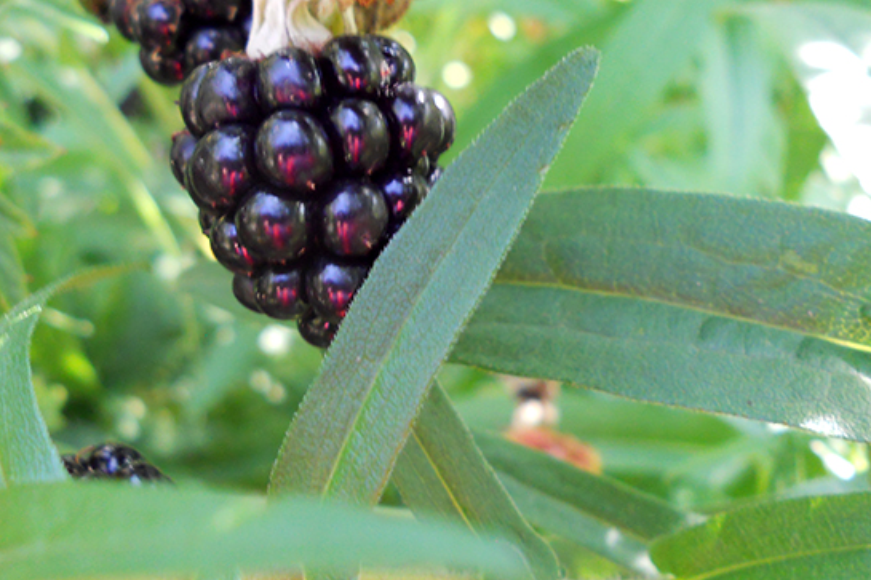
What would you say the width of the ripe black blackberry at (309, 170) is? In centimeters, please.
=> 1.9 cm
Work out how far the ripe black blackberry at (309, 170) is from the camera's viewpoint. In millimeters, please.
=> 102 mm
